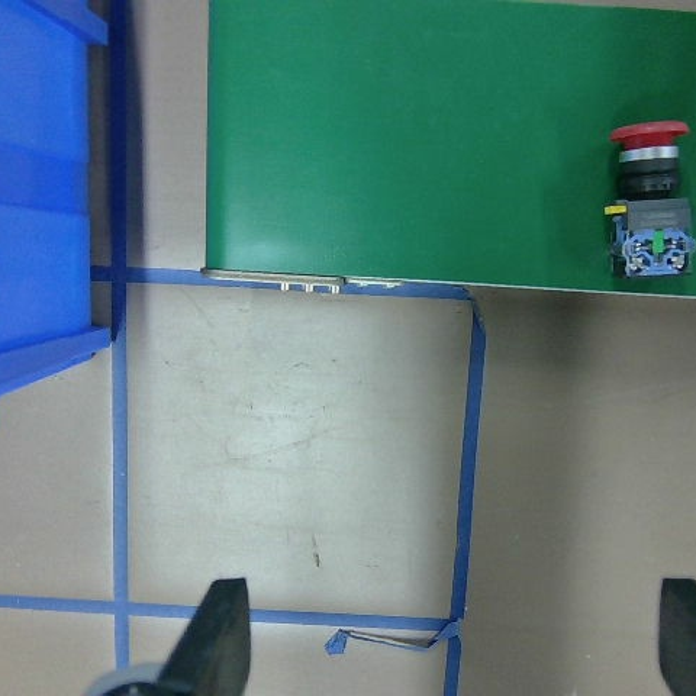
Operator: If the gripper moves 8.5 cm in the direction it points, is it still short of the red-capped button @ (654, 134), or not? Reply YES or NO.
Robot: YES
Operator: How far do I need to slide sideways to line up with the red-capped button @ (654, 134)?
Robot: It comes to 11 cm right.
